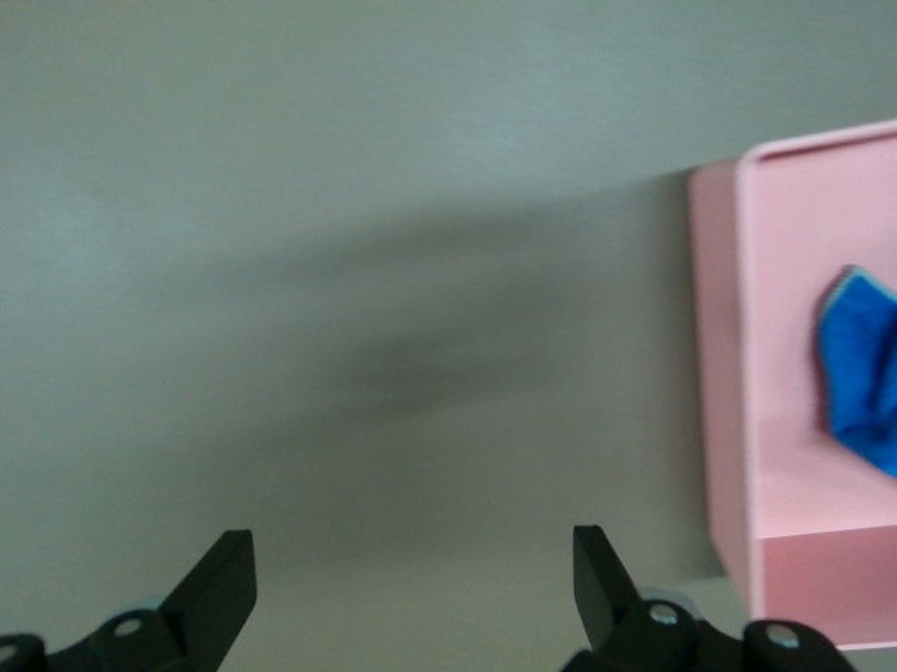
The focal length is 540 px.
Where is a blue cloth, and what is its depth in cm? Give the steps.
Location: (858, 322)
Edges: (857, 268), (857, 452)
Size in pixels = 452 - 268 = 184 px
Physical size ~ 12.6 cm
Depth = focal length * physical size / size in pixels = 540 * 12.6 / 184 = 37.0 cm
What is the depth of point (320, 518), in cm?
46.5
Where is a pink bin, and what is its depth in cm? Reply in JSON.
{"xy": [795, 210], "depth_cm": 36.5}
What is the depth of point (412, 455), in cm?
44.1
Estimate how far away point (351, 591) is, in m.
0.48
